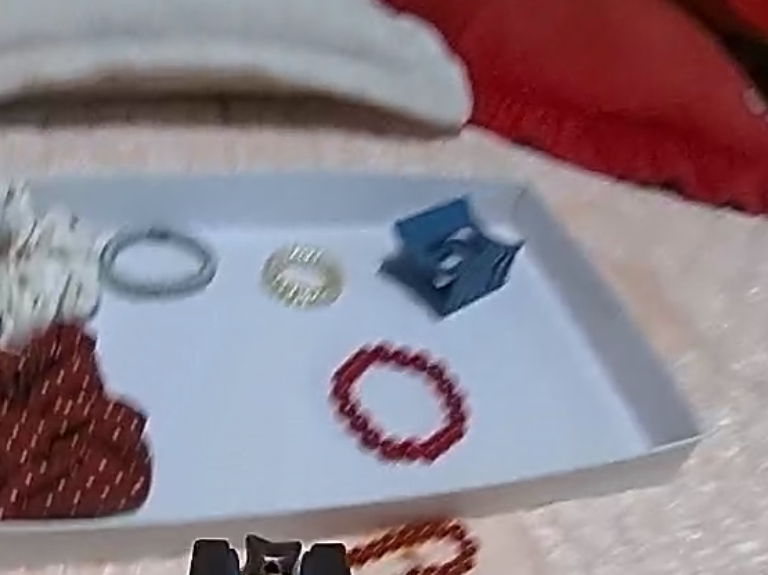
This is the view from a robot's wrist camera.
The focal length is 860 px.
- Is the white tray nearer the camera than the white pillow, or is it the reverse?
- The white tray
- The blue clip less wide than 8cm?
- Yes
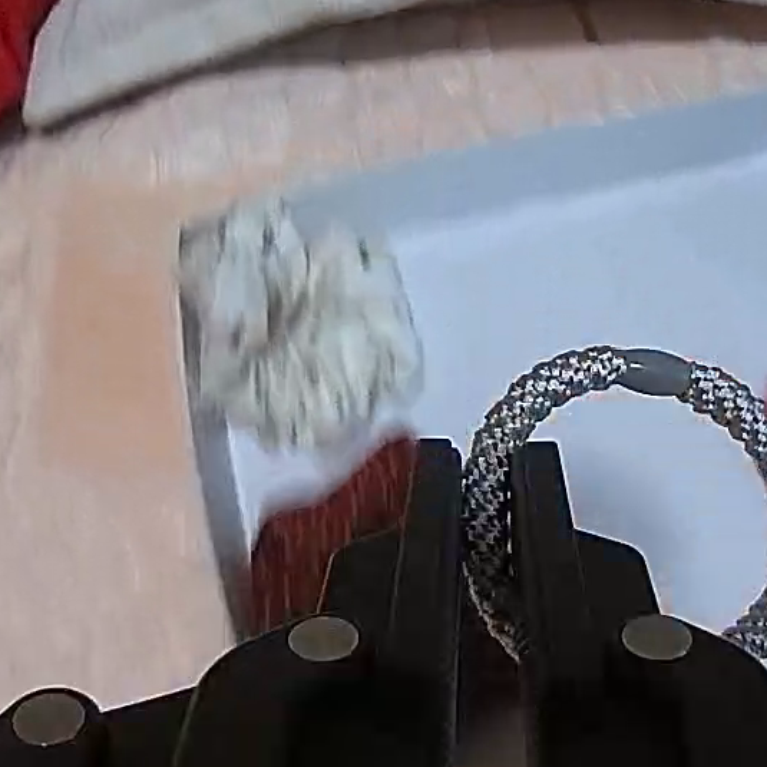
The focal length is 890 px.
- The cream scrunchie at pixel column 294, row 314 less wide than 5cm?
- No
